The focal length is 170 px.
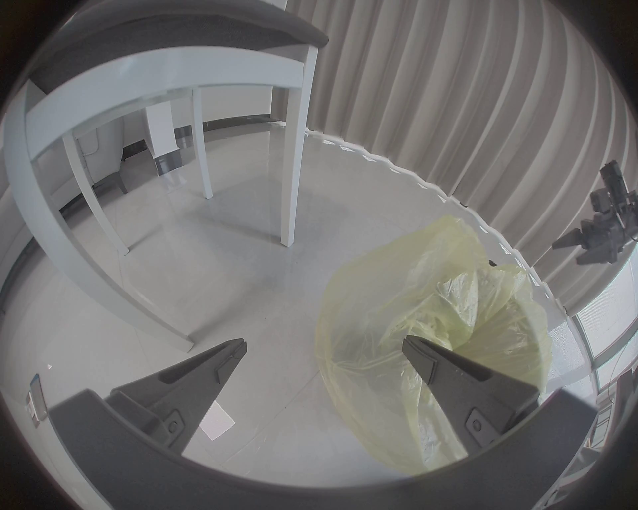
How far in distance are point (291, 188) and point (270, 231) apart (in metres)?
0.19

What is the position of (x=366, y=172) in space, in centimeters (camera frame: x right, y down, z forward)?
(27.7, -48.4, 92.8)

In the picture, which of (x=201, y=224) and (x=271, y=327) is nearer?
(x=271, y=327)

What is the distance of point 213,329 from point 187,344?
0.189 ft

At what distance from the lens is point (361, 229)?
0.56m

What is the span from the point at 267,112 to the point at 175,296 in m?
2.00

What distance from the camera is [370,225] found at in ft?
1.92

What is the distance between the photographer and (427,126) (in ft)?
2.76

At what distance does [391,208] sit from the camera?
70.1 cm

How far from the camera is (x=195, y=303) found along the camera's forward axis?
0.31 metres

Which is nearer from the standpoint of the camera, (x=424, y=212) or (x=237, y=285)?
(x=237, y=285)

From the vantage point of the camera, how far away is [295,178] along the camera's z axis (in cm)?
32.0

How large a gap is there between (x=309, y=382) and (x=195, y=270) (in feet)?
1.16

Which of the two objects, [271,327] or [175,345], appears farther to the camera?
[271,327]

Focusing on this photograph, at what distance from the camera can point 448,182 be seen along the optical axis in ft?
3.05

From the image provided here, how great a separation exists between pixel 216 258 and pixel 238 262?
2.35 inches

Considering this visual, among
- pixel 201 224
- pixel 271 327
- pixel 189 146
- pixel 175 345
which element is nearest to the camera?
pixel 175 345

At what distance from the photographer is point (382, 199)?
0.74 meters

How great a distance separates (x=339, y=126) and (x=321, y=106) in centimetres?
23.8

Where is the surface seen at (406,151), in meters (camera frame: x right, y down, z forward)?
(0.608, -0.723, 1.001)

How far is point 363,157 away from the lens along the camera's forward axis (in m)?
1.13

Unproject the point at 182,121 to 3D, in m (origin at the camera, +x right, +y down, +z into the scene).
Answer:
(-1.115, -1.103, 0.942)

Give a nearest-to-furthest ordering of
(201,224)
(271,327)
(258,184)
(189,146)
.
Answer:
(271,327) → (201,224) → (258,184) → (189,146)
